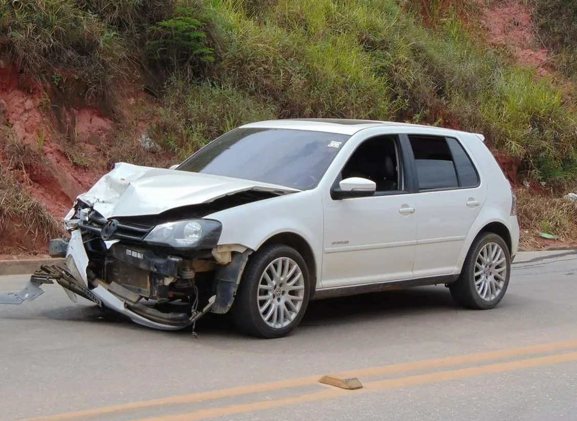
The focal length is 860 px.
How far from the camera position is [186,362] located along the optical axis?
19.4ft

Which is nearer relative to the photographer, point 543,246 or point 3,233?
point 3,233

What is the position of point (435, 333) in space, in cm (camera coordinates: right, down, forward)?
(128, 108, 745)

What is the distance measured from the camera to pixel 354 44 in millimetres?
17953

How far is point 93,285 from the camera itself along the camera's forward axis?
676cm

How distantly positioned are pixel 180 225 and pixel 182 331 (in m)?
1.04

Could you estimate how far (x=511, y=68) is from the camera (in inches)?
824

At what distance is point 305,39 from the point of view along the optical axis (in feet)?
56.3

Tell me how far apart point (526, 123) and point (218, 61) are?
289 inches

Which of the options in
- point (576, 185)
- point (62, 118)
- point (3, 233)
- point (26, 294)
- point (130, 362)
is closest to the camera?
point (130, 362)

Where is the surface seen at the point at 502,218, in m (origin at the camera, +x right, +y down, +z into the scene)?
(2.17, 0.08, 8.68)

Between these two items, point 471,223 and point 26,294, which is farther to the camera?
point 471,223

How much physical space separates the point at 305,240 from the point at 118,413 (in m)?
2.55

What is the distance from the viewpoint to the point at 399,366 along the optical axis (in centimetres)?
621

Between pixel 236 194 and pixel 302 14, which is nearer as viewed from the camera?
pixel 236 194

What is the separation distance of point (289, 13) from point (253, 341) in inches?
479

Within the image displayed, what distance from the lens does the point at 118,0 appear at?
1417 cm

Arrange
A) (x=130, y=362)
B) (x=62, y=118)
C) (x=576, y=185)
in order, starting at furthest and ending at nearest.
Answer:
(x=576, y=185) → (x=62, y=118) → (x=130, y=362)

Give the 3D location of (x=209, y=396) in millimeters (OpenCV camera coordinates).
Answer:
(-480, 1128, 5176)

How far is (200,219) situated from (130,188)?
2.56 ft

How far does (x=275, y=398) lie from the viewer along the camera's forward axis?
17.2ft

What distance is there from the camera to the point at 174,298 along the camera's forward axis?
6770 millimetres

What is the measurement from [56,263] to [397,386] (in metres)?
5.99
